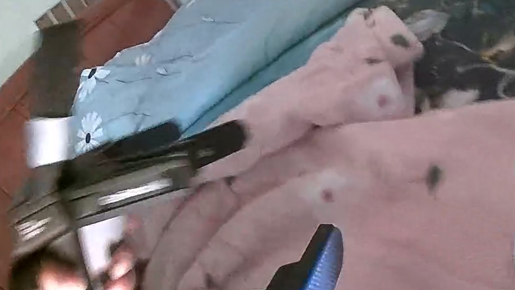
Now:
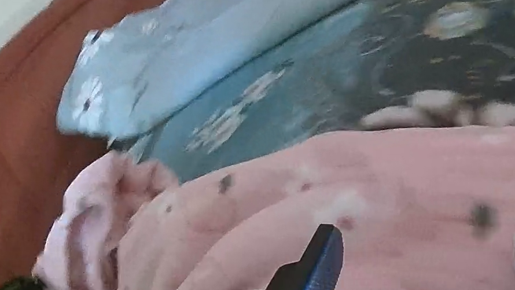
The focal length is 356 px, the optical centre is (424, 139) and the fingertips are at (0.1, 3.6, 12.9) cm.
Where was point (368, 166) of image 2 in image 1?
[344, 151]
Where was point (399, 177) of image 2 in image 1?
[369, 155]
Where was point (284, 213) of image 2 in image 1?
[278, 197]
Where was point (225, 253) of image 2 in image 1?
[227, 235]
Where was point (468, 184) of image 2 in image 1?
[424, 152]
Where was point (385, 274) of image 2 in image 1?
[359, 233]
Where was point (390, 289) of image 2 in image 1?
[363, 244]
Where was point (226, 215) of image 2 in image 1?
[230, 203]
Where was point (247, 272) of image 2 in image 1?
[251, 250]
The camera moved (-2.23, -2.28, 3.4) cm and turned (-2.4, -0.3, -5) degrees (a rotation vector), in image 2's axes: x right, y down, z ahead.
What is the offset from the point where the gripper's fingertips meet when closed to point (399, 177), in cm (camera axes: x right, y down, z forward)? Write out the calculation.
In image 1: (369, 155)
Lens distortion: small
Without the rotation = (369, 155) rotated by (2.4, 0.3, 5) degrees = (370, 135)
Disparity in y = 135 − 177 = -42 px
Pixels from centre = 135 − 139 = -4 px
Depth = (focal length × move down − pixels from centre × move ahead) ÷ disparity = (356 × (-2.28) − (-4) × 3.4) ÷ (-42) = (-811.68 − (-13.6)) ÷ (-42) = -798.08 ÷ (-42) = 19.0 cm
Right of the camera = (x − centre x) × depth ÷ focal length = (399 − 424) × 19.0 ÷ 356 = -1.3 cm
Down from the camera = (y − centre y) × depth ÷ focal length = (177 − 139) × 19.0 ÷ 356 = 2.0 cm
From the fingertips = (right, down, depth) − fingertips = (-1.3, 2.0, 19.0) − (0.1, 3.6, 12.9) = (-1.4, -1.6, 6.1) cm
Between the fingers? no
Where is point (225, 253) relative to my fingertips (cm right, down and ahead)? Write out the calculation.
In image 1: (227, 235)
Lens distortion: too large to triangulate
Estimated depth ≈ 18.6 cm
Right of the camera ≈ -12.2 cm
Down from the camera ≈ 7.0 cm
From the fingertips = (right, down, depth) − fingertips = (-12.2, 7.0, 18.6) − (0.1, 3.6, 12.9) = (-12.3, 3.4, 5.7) cm
Between the fingers? no
